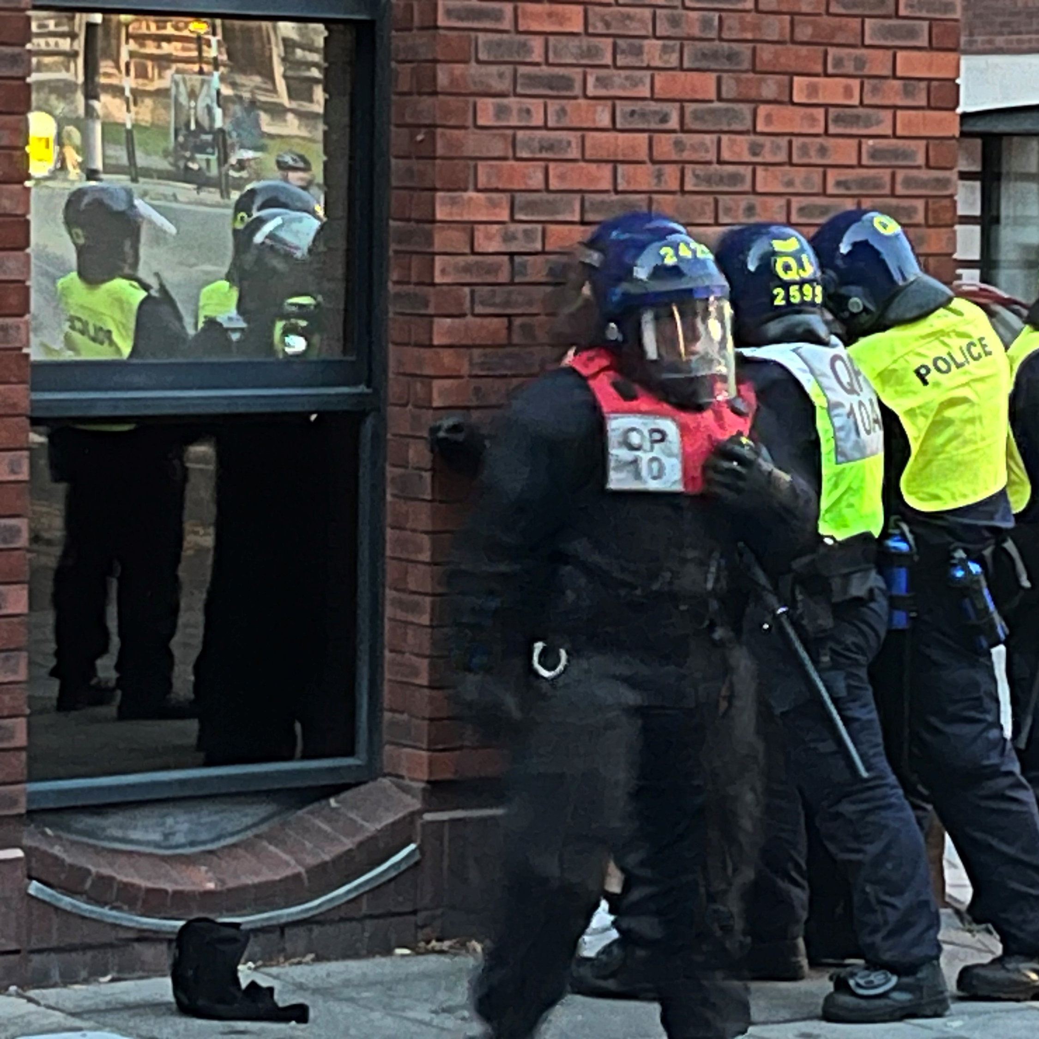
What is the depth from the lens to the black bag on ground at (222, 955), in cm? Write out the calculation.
Opposite edges: (177, 1006), (309, 1007)
True size across the view ~ 31.0 cm
Size in pixels = sqrt((309 - 177)**2 + (1007 - 1006)**2) = 132 px
Focal length ~ 2820 px
Depth = focal length * true size / size in pixels = 2820 * 31.0 / 132 = 662.3 cm
